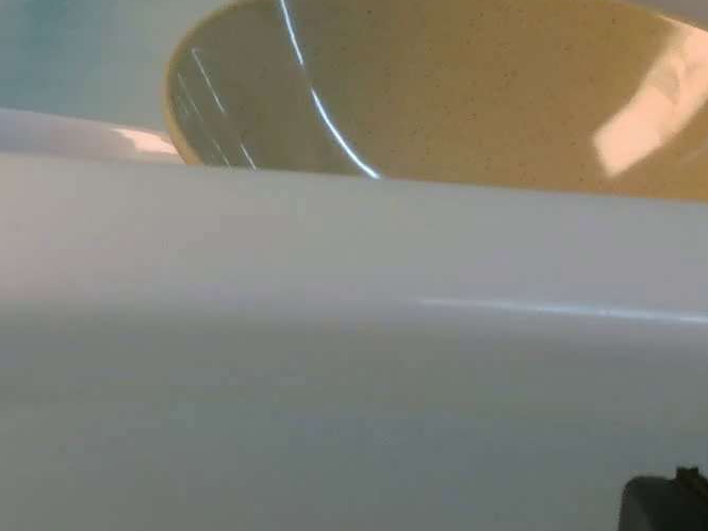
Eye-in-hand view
Input: Tell me: the spot at pixel column 256, row 480 or the spot at pixel column 67, row 255, which is nearer the camera?
Output: the spot at pixel column 67, row 255
Input: Straight-line distance, the spot at pixel column 275, row 479 to the spot at pixel column 67, row 255 in centimetres?
Output: 5.6 centimeters
Input: How far off is the spot at pixel column 293, row 338 from whoever took this picture in centimetres?
Output: 14.1 centimeters
Input: What's the camera's distance to the spot at pixel column 197, row 410 in centimetres?
Output: 15.0 centimeters
Input: What depth would a depth sensor at the camera report for the spot at pixel column 309, row 70 in centimetres?
Output: 35.1 centimeters
Input: how far apart the spot at pixel column 293, row 338 and the spot at pixel column 256, row 480
Measure in centimetres.
Output: 3.6 centimeters
Input: How far away does the spot at pixel column 275, row 479 sit from the point where this was shot in centimetres?
Output: 16.4 centimeters
Input: From the viewpoint of this shot, is the spot at pixel column 409, row 513 under 9 centimeters away? (Y/N)
Output: N
